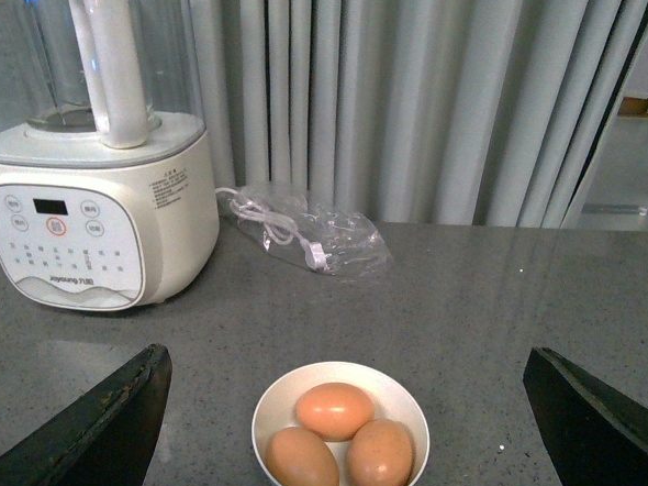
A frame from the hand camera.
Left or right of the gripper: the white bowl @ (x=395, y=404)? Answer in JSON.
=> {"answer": "right"}
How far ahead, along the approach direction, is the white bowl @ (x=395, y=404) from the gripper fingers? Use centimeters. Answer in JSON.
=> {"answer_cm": 14.8}
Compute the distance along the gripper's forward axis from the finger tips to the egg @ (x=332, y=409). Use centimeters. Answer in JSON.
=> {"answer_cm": 13.9}
